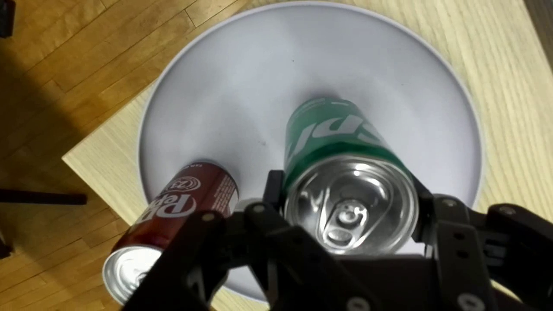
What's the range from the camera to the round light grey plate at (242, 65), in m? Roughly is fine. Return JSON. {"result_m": 0.22}
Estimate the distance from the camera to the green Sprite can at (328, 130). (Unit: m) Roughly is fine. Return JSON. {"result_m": 0.16}
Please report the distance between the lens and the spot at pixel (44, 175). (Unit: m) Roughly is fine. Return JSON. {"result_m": 1.19}
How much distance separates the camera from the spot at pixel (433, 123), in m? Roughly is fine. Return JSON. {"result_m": 0.23}
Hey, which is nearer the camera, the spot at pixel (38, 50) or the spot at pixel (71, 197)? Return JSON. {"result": "spot at pixel (38, 50)"}
